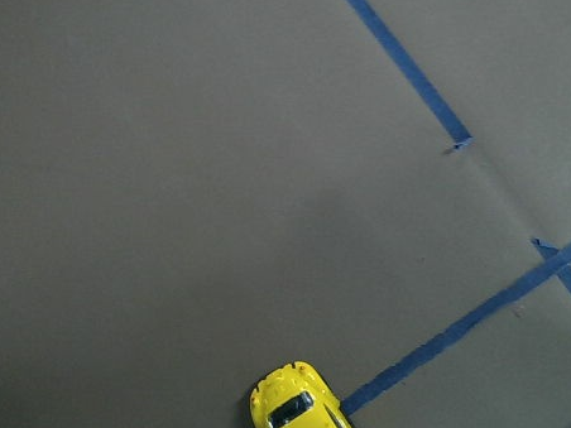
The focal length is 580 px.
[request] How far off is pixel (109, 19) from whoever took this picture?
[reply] 386 millimetres
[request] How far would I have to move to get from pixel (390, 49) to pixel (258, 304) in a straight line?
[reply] 179 millimetres
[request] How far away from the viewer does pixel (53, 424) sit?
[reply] 347 millimetres
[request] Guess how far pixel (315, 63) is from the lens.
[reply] 372 millimetres
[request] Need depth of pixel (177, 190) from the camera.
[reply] 365 millimetres
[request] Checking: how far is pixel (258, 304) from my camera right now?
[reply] 351 millimetres
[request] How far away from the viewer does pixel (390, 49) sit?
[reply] 371 millimetres
